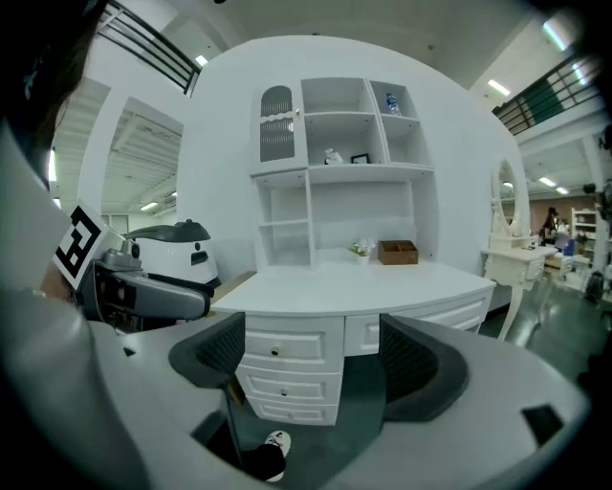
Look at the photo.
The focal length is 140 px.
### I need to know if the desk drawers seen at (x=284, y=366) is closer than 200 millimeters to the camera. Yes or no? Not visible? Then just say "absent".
no

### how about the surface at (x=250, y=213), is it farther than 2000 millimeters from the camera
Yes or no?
no

